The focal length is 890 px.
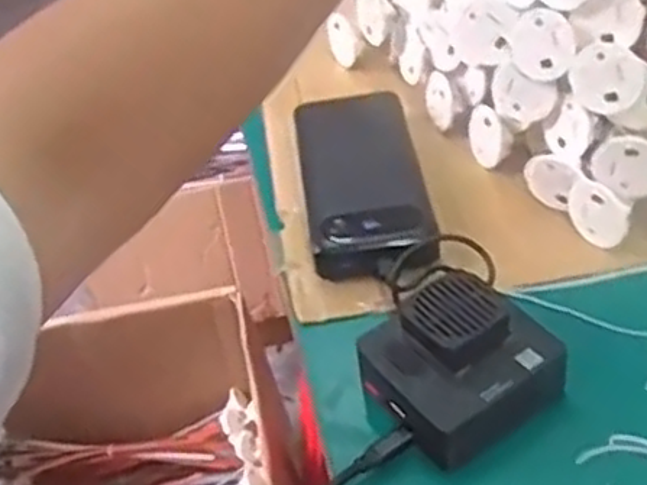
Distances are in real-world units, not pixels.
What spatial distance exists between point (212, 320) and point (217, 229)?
0.176 meters

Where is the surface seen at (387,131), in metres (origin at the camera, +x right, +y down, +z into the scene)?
(0.041, -0.072, 0.575)

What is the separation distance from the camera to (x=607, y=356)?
1.437 ft

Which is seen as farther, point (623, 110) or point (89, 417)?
point (89, 417)

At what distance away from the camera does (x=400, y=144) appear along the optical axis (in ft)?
1.831

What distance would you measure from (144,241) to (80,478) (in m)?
0.332

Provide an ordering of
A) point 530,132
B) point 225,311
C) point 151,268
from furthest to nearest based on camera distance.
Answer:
1. point 151,268
2. point 225,311
3. point 530,132

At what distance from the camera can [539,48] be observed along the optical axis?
497mm

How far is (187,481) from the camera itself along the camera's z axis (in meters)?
1.198

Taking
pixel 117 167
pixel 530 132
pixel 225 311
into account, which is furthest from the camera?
pixel 225 311

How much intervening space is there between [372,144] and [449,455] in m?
0.227

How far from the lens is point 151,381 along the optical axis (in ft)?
3.838

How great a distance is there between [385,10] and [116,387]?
0.723m

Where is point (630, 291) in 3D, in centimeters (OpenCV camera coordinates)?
(16.3, 2.6, 47.4)

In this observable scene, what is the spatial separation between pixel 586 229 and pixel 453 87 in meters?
0.146

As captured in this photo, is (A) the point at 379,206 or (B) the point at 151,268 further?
(B) the point at 151,268

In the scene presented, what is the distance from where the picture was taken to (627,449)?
15.76 inches

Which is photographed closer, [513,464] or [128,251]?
[513,464]

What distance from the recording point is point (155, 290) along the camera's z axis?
4.048 feet

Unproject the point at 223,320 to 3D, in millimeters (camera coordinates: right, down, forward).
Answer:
(-126, 99, 1124)

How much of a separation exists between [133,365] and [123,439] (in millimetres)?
120

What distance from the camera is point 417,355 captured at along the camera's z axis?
41.9 cm

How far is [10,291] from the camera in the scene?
261mm
